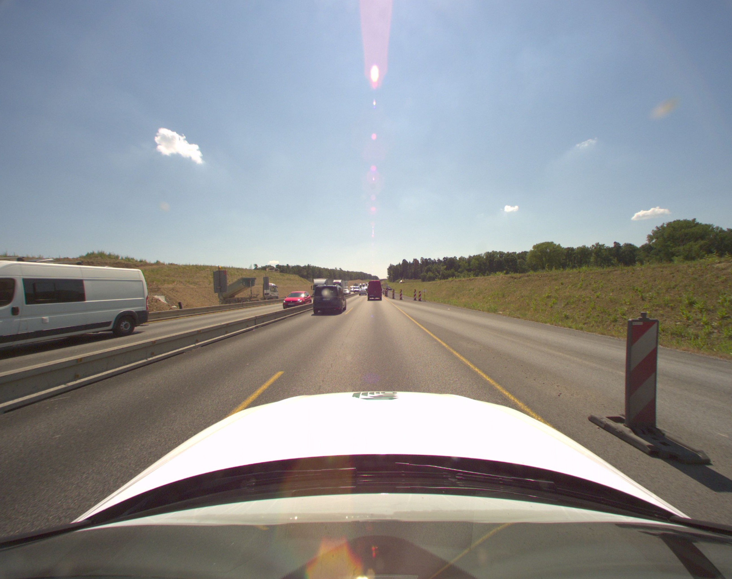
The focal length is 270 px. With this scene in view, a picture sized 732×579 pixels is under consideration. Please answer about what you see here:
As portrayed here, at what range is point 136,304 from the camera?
10332 millimetres

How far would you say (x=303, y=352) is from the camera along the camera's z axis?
21.8ft

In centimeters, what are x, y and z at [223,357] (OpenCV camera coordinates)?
(-338, 157, 626)

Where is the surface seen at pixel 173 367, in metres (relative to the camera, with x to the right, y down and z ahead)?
(-3.91, 1.55, 5.41)

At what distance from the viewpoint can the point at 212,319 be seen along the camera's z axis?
15.4 m

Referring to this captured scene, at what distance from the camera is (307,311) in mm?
19154

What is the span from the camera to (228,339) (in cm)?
862

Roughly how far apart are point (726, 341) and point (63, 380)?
14.4 meters

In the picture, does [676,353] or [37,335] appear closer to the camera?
[676,353]

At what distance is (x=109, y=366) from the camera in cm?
502

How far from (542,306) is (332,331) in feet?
44.8

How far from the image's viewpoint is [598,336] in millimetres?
8361

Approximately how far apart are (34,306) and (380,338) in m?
9.49

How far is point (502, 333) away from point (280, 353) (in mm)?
7067

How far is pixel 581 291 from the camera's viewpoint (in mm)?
15802

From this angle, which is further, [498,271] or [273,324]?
[498,271]

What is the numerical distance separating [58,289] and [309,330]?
728 cm

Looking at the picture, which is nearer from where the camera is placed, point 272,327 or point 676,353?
point 676,353

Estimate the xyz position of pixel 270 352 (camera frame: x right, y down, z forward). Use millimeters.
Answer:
(-2458, 1566, 6719)

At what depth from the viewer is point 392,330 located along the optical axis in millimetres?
9921

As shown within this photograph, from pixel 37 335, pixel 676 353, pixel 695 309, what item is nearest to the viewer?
pixel 676 353

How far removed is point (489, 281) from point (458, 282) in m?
11.5

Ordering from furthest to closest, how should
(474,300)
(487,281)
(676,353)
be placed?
(487,281)
(474,300)
(676,353)
